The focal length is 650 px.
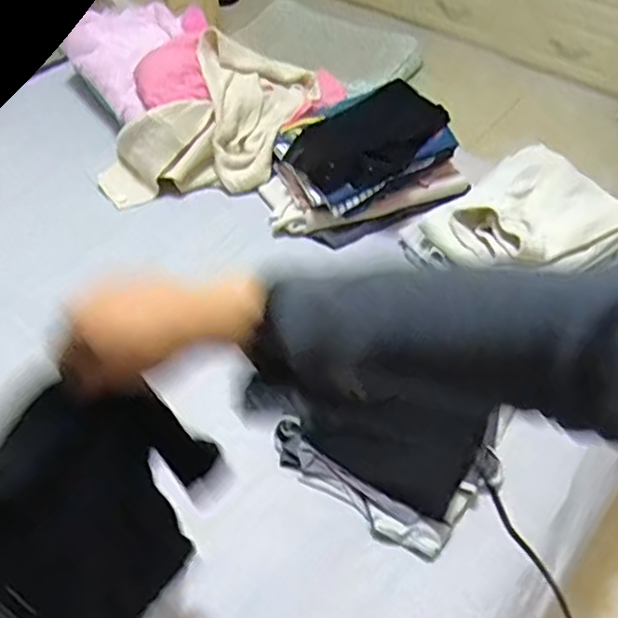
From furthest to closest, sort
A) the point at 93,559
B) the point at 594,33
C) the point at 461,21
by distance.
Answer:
the point at 461,21 → the point at 594,33 → the point at 93,559

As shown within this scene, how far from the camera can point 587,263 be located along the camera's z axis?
1.170 m

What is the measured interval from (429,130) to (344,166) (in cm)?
19.1

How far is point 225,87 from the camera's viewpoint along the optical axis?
134.8cm

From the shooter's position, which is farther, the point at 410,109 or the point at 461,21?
the point at 461,21

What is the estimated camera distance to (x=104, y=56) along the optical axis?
1.448 meters

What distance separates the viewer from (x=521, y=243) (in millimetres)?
1092

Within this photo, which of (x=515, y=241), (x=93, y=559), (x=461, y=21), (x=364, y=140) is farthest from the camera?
(x=461, y=21)

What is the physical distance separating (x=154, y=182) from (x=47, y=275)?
0.922 ft

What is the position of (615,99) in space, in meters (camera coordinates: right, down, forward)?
(1.093, -0.748, 2.315)

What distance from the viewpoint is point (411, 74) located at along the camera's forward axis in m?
2.687

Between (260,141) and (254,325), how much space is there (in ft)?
3.517

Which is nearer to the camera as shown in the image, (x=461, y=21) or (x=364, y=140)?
(x=364, y=140)

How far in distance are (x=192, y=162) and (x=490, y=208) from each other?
59.0 cm

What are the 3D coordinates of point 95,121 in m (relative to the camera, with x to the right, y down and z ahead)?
(-0.491, -0.431, 1.492)

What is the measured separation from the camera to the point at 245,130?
1.356 meters

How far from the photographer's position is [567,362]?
275 mm

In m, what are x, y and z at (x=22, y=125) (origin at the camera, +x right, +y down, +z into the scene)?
(-0.656, -0.421, 1.489)

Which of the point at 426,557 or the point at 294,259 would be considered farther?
the point at 294,259

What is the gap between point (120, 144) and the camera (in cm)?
135.6

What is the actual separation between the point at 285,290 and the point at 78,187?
1.144 meters

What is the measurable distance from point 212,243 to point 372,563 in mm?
702

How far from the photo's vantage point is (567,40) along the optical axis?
221.6 centimetres
